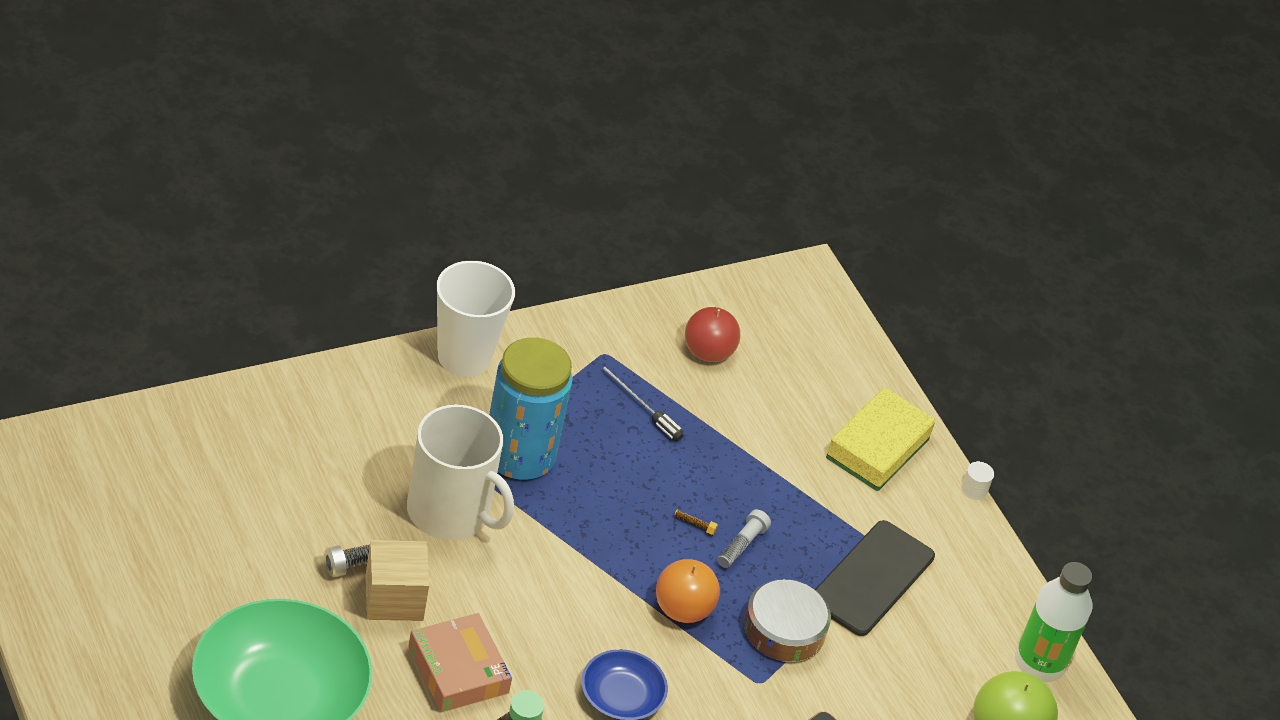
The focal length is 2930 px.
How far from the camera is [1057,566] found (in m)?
4.18

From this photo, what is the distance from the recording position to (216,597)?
289.6cm

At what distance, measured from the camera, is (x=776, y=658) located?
294.6cm

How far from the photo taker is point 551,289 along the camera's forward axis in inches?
173.36

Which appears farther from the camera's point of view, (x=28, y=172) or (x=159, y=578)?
(x=28, y=172)

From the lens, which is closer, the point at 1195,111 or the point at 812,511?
the point at 812,511

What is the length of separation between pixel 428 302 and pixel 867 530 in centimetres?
139.5

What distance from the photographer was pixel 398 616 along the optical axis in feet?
9.54

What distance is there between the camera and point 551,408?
298.3cm

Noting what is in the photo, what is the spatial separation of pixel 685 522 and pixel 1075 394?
150.2 centimetres

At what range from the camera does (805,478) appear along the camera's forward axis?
123.14 inches

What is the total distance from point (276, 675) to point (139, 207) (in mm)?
1684

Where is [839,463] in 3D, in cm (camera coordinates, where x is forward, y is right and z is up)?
(314.3, 21.4, -11.1)

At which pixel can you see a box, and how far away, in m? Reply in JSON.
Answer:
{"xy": [460, 662], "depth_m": 2.855}

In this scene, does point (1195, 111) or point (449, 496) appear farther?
point (1195, 111)

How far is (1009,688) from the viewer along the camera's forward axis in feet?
9.44

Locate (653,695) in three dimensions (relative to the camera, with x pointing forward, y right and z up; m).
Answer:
(2.890, 0.013, -0.331)

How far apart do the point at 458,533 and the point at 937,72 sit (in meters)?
2.13

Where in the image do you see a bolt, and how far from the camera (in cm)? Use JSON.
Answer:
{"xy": [697, 522], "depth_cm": 305.0}
